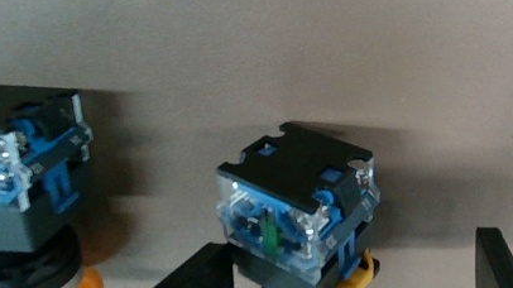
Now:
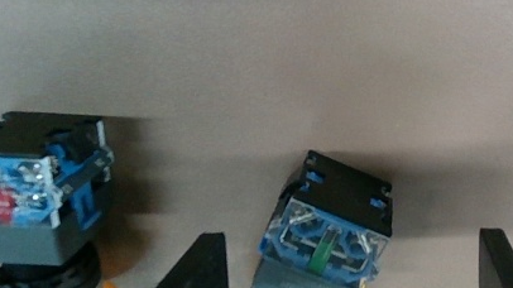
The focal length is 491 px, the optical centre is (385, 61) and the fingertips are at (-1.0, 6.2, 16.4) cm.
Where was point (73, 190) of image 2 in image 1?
[45, 169]
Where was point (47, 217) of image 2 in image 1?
[14, 200]
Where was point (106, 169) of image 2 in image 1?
[84, 148]
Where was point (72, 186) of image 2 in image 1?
[43, 165]
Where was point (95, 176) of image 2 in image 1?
[71, 154]
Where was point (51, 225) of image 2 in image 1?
[19, 208]
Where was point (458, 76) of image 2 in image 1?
[456, 70]
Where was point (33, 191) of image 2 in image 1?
out of view
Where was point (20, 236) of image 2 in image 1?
out of view
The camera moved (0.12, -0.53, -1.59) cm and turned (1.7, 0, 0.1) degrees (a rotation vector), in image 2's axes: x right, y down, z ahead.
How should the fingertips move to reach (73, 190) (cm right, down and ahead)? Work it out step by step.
Match in image 1: (45, 169)
Lens distortion: small
Corrected for the turn = (45, 169) rotated by (-1.7, 0, -0.1) degrees = (43, 185)
Shift in x = 43 - 73 = -30 px
Pixels from centre = 43 - 385 = -342 px
Depth = (focal length * move right - pixels from centre * move ahead) / shift = (491 * 0.12 - (-342) * (-1.59)) / (-30) = (58.92 - 543.78) / (-30) = -484.86 / (-30) = 16.2 cm
Right of the camera = (x - centre x) * depth / focal length = (73 - 385) * 16.2 / 491 = -10.3 cm
Down from the camera = (y - centre y) * depth / focal length = (190 - 61) * 16.2 / 491 = 4.3 cm
Offset = (right, down, depth) - fingertips = (-10.3, 4.3, 16.2) - (-1.0, 6.2, 16.4) = (-9.3, -1.9, -0.2) cm
Would the fingertips close on that exact spot? no
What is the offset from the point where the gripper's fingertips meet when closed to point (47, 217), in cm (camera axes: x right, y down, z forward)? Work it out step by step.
Match in image 1: (14, 200)
Lens distortion: small
Corrected for the turn = (14, 200) rotated by (-1.7, 0, -0.1) degrees = (11, 217)
Shift in x = 11 - 47 = -36 px
Pixels from centre = 11 - 385 = -374 px
Depth = (focal length * move right - pixels from centre * move ahead) / shift = (491 * 0.12 - (-374) * (-1.59)) / (-36) = (58.92 - 594.66) / (-36) = -535.74 / (-36) = 14.9 cm
Right of the camera ~ -10.4 cm
Down from the camera ~ 4.8 cm
Offset = (right, down, depth) - fingertips = (-10.4, 4.8, 14.9) - (-1.0, 6.2, 16.4) = (-9.4, -1.4, -1.5) cm
Would the fingertips close on that exact spot? no
